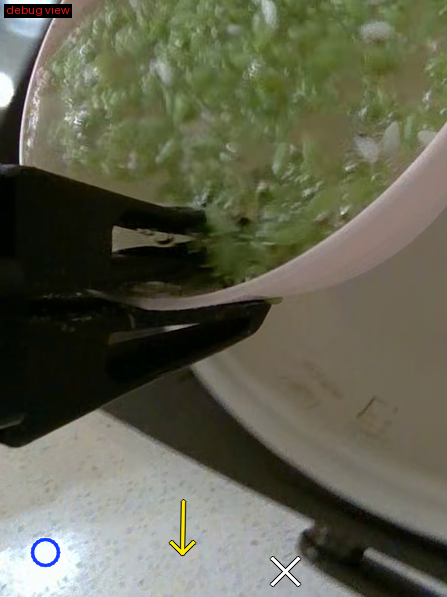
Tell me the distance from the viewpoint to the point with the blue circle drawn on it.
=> Depth: 32.9 cm.
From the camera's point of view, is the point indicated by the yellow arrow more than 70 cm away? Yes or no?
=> No
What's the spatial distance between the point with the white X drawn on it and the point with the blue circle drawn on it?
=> My estimate is 15.8 cm.
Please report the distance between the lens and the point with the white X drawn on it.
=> Around 27.9 cm.
